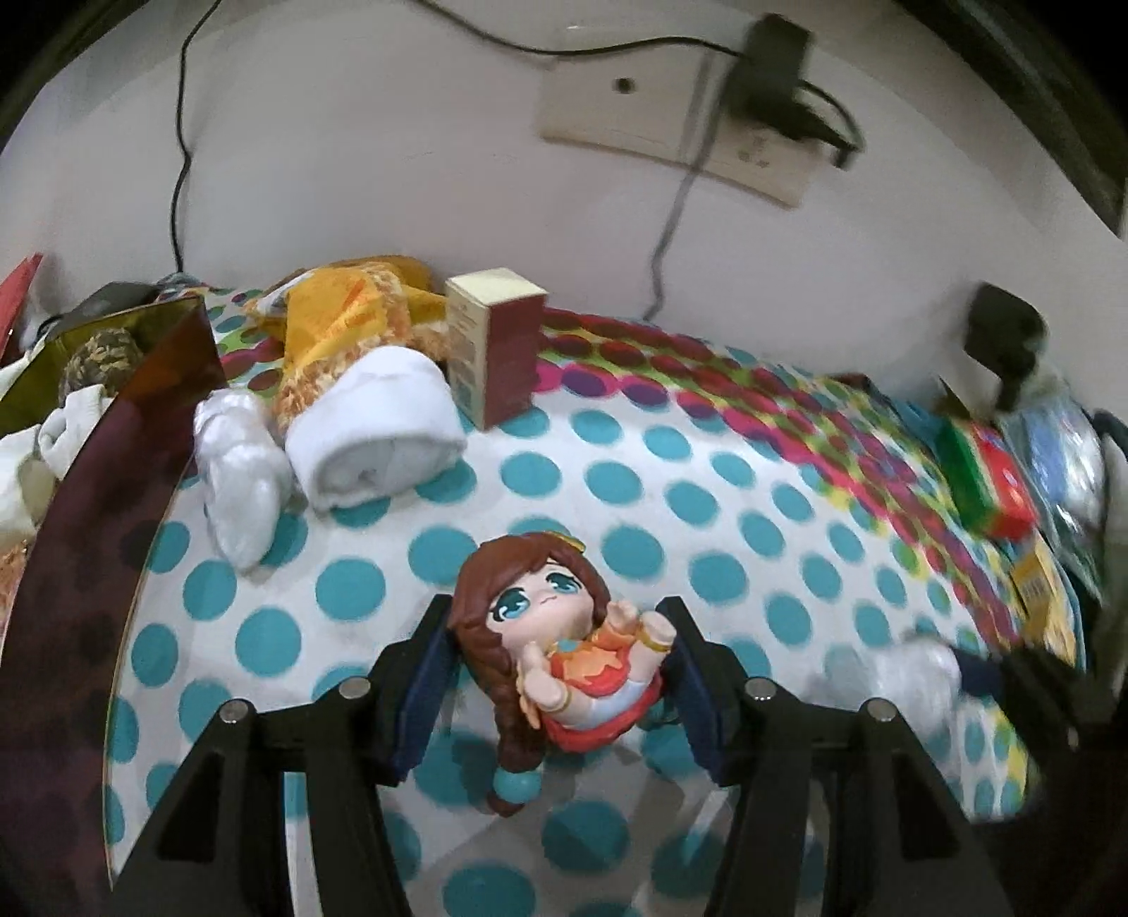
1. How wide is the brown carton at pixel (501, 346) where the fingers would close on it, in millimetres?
It measures about 38 millimetres.
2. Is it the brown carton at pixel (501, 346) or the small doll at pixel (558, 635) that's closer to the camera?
Pretty sure it's the small doll.
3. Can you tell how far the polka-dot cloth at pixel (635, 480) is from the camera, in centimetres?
18.3 centimetres, roughly.
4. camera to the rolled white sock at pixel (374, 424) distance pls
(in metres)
I'd say 0.126 metres.
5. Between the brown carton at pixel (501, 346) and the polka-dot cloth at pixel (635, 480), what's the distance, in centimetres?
7.9 centimetres or so.
